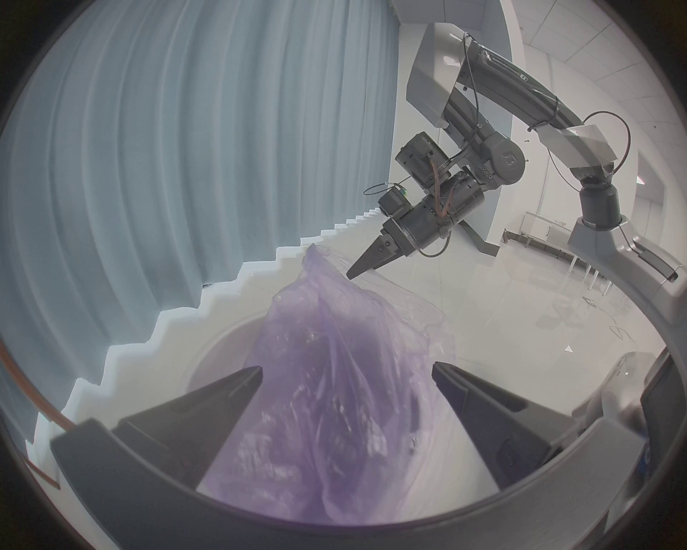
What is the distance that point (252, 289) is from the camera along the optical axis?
0.66 metres

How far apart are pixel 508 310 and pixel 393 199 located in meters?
0.83

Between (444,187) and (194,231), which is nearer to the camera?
(444,187)

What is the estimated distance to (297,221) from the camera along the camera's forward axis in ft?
3.03

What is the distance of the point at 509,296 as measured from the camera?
2.437 feet

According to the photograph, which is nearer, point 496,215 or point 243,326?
point 243,326

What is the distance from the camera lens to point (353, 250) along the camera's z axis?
3.416 ft

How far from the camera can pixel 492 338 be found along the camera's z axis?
19.98 inches

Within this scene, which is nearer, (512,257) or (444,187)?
(444,187)

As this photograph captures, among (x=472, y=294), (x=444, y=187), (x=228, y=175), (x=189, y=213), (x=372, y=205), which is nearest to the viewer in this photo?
(x=444, y=187)

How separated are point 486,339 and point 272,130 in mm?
1063

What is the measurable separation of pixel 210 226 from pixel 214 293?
25.4 centimetres

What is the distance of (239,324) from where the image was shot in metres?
0.20

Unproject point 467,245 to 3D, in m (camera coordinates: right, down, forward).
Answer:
(1.033, -0.251, 1.361)

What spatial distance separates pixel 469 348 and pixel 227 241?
85.7 centimetres

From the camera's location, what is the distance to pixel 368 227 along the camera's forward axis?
1.50 meters

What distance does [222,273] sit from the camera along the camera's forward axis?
0.61 metres

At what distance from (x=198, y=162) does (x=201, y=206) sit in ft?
0.46

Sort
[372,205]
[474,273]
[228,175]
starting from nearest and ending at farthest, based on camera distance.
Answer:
[228,175] → [474,273] → [372,205]

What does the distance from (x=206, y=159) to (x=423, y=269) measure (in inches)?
39.83

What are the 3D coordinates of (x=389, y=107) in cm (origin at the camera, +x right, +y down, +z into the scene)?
(50.1, -184.5, 157.5)

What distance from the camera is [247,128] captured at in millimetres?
525

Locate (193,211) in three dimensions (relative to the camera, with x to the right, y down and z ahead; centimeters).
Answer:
(-48.0, -20.5, 47.1)
